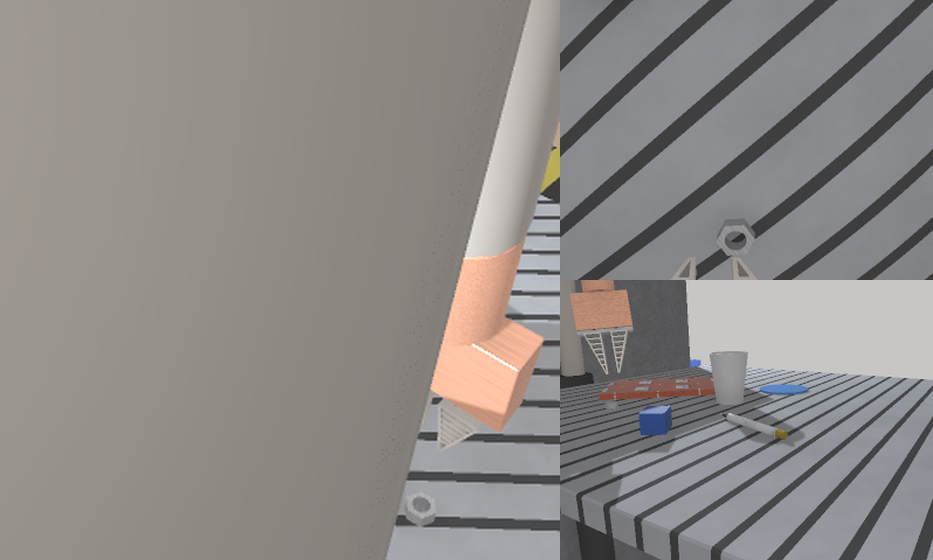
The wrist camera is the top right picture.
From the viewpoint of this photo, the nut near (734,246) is 0.223 m away.
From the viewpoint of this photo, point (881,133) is 0.217 m away.
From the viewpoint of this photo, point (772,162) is 0.219 m away.
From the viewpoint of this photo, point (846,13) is 0.203 m away.
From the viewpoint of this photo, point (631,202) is 0.223 m away.
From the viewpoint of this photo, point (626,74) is 0.208 m away.
